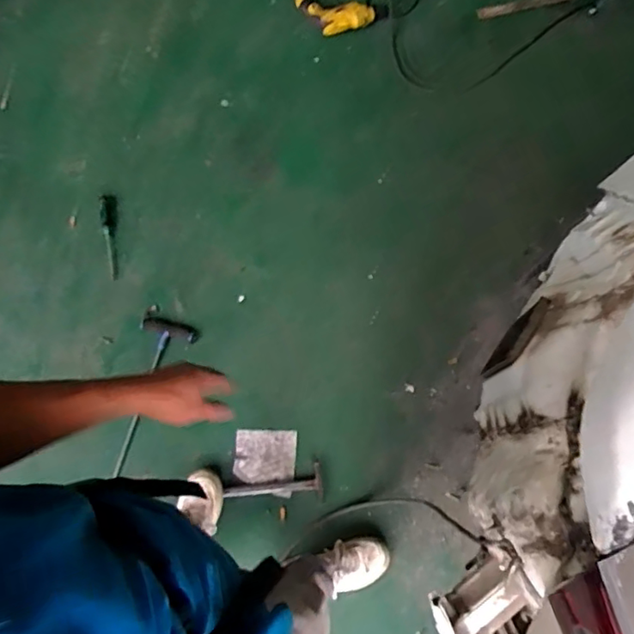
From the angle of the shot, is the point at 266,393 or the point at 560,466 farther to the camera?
the point at 266,393

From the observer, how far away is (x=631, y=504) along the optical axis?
0.421 m

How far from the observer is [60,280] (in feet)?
5.380

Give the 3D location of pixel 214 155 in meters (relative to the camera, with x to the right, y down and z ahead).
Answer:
(-0.312, -0.489, 1.693)

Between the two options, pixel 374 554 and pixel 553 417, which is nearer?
pixel 553 417

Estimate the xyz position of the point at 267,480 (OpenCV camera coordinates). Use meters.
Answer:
(-0.124, 0.412, 1.401)

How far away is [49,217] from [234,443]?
0.921m

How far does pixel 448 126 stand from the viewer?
5.647 feet

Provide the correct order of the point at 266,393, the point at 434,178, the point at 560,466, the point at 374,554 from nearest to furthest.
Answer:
the point at 560,466, the point at 374,554, the point at 266,393, the point at 434,178

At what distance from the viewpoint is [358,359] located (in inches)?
58.94

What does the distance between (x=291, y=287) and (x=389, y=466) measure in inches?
21.67

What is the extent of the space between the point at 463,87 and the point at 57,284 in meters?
1.385

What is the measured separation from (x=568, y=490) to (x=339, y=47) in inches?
63.45

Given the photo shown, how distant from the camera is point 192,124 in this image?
1.796 meters

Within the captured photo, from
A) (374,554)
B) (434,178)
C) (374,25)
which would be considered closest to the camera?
(374,554)

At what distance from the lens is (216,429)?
1435 mm

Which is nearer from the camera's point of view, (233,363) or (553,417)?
(553,417)

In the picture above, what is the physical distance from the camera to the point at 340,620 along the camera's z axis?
1.353 metres

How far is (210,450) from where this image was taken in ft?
4.665

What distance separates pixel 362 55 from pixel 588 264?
4.364ft

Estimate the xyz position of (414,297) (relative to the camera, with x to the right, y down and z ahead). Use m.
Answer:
(0.269, -0.053, 1.538)

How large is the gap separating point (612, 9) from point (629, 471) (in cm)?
194.5

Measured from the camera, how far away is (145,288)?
5.259 feet
